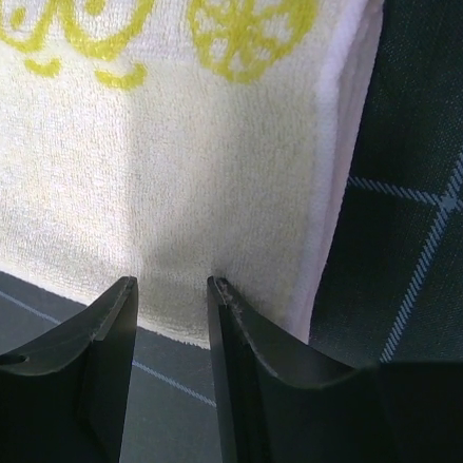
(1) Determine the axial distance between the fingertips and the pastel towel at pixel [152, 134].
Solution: Roughly 0.036 meters.
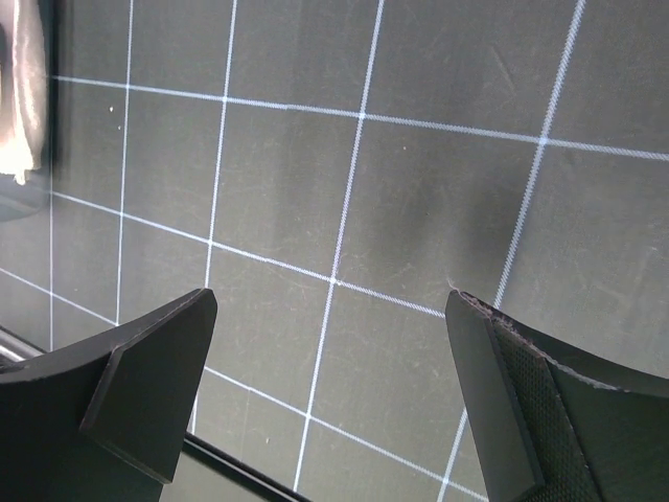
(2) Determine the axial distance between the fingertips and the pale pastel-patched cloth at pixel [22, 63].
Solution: Roughly 0.262 meters.
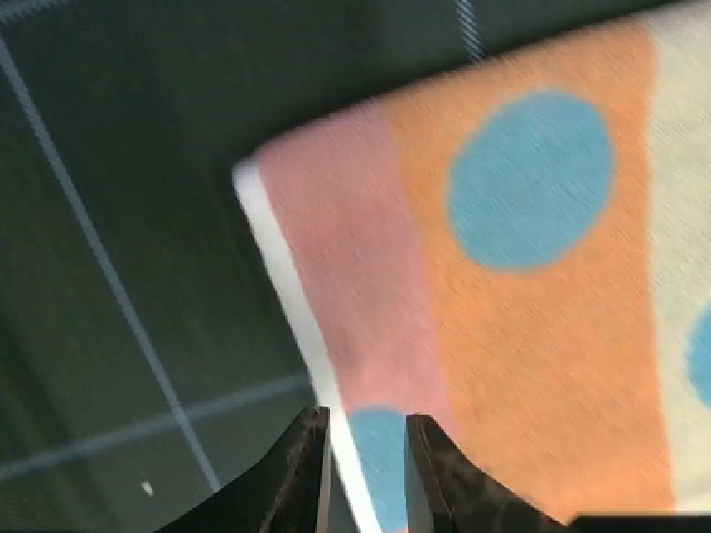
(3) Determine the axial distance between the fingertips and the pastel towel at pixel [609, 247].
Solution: Roughly 0.048 meters.
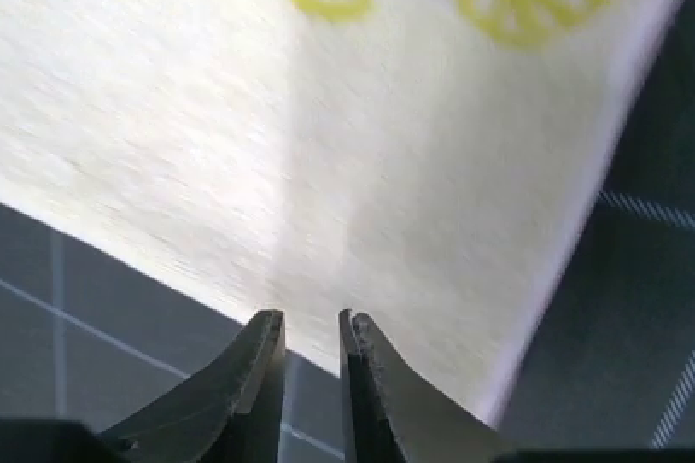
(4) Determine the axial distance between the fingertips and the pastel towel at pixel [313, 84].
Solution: Roughly 0.058 meters.
